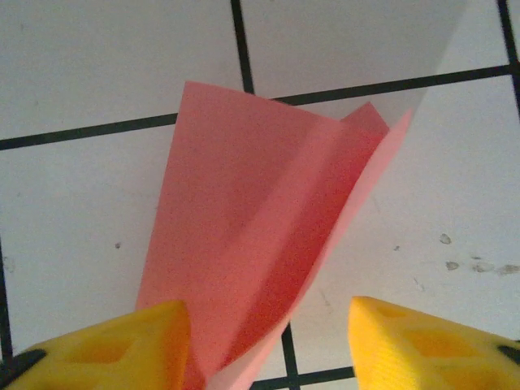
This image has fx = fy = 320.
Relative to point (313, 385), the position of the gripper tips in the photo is higher.
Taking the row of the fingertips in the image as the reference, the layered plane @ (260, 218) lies above it.
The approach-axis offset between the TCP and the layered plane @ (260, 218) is 3.1 cm.
